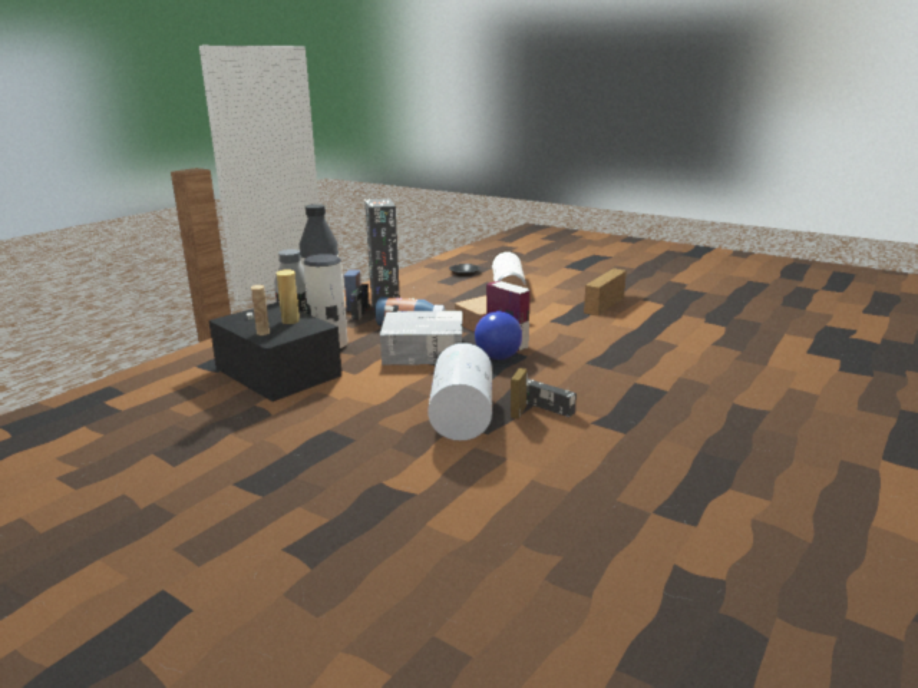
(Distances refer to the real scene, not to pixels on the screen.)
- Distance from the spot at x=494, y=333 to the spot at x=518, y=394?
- About 15.6 centimetres.
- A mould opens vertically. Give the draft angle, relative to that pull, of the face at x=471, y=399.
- About 0°.
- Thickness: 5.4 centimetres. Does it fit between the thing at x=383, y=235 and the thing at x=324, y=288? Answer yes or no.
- Yes.
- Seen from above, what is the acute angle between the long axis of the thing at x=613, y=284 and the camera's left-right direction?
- About 56°.
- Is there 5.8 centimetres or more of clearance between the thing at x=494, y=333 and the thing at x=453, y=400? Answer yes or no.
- No.
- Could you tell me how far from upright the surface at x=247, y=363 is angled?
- About 0°.
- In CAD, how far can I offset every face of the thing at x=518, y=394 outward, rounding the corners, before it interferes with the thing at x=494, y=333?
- About 11.5 centimetres.
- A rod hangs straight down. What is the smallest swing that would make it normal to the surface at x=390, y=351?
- About 90°.
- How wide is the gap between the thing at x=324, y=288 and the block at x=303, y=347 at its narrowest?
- About 2.3 centimetres.
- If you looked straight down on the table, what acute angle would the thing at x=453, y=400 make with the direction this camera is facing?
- About 3°.
